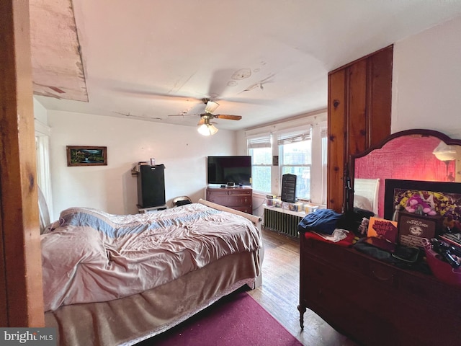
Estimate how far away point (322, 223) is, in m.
1.608
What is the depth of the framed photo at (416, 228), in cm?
121.1
